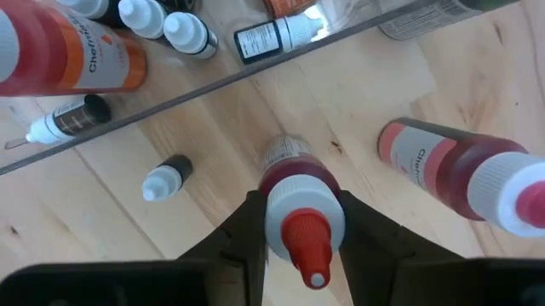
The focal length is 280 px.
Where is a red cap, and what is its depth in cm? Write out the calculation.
Location: (305, 225)
Endpoints: (295, 210), (328, 282)
Apparent size = √((328 - 295)² + (282 - 210)²) = 79 px
Actual size ≈ 2.2 cm
Distance = focal length · actual size / apparent size = 280 · 2.2 / 79 = 7.8 cm
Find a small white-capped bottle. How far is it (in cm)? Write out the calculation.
Location: (192, 37)
Endpoints: (176, 49), (202, 23)
Apparent size = √((202 - 176)² + (49 - 23)²) = 37 px
Actual size ≈ 1.8 cm
Distance = focal length · actual size / apparent size = 280 · 1.8 / 37 = 13.6 cm
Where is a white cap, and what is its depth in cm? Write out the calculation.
Location: (506, 187)
Endpoints: (506, 153), (506, 229)
Apparent size = 229 - 153 = 76 px
Actual size ≈ 2.7 cm
Distance = focal length · actual size / apparent size = 280 · 2.7 / 76 = 9.9 cm
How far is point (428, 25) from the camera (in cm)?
13.0
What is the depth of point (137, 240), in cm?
19.7
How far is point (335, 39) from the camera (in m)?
0.166
